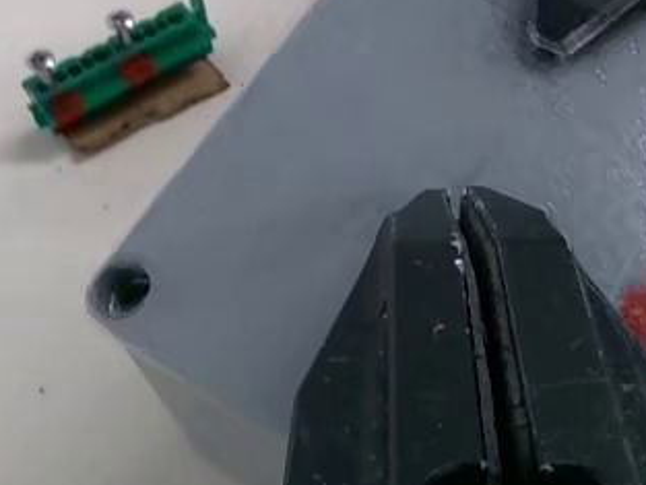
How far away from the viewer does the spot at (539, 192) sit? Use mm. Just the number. 110
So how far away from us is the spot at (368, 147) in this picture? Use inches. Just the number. 4.4
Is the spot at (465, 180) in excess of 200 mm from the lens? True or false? false
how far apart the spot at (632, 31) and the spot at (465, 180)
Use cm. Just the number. 3.6
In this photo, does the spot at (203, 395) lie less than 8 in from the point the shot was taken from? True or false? true
